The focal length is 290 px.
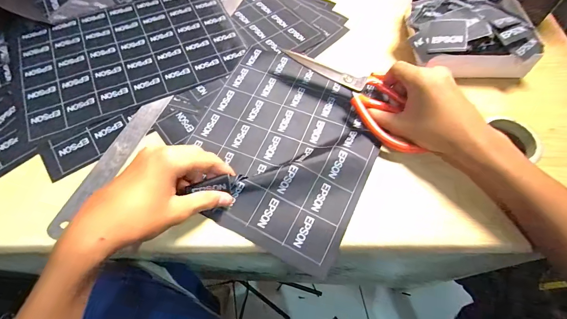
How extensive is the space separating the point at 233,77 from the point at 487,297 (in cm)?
99.2

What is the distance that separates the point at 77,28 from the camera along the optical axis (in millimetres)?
424

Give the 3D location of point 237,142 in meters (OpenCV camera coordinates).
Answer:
(-0.053, -0.020, 0.338)

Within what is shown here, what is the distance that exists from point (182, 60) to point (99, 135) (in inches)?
5.57

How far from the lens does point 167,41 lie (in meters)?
0.416

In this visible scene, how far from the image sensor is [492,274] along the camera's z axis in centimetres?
87.4

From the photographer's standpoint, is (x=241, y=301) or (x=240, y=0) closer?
(x=240, y=0)

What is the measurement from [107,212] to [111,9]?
0.377 m

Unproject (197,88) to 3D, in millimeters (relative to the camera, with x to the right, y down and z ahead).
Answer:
(-109, -90, 374)

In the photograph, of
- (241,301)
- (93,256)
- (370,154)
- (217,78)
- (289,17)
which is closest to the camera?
(93,256)

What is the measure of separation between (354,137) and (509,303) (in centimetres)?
84.6

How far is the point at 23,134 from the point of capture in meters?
0.342

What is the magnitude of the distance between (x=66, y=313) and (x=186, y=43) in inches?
13.39

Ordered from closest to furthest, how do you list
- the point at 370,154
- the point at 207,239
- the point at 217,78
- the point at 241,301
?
the point at 207,239
the point at 370,154
the point at 217,78
the point at 241,301

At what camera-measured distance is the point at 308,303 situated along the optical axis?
0.926 metres

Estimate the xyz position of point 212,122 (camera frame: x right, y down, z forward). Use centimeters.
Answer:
(-8.4, -4.4, 35.1)

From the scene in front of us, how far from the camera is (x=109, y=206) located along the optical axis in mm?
213

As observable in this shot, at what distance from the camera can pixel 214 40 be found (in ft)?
1.360

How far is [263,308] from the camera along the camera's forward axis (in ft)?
3.005

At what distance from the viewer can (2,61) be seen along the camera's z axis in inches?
15.35

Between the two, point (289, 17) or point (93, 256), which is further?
point (289, 17)

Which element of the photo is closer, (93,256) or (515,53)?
(93,256)

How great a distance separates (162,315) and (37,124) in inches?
12.30
